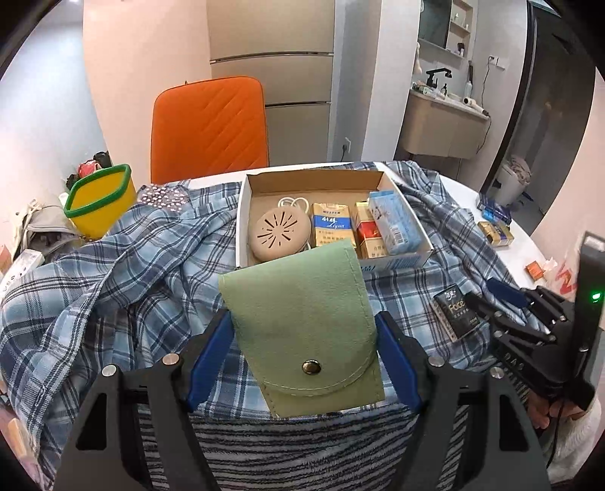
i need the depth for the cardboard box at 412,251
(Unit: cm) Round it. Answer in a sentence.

The cardboard box at 412,251 has a depth from the camera of 27 cm.

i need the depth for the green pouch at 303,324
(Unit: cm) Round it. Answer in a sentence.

The green pouch at 303,324 has a depth from the camera of 11 cm.

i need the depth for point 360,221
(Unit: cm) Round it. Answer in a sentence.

Point 360,221 has a depth from the camera of 29 cm.

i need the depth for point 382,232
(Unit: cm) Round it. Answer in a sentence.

Point 382,232 has a depth from the camera of 27 cm.

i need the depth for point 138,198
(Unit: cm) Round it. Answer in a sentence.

Point 138,198 has a depth from the camera of 32 cm.

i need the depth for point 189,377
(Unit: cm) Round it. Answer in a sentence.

Point 189,377 has a depth from the camera of 6 cm.

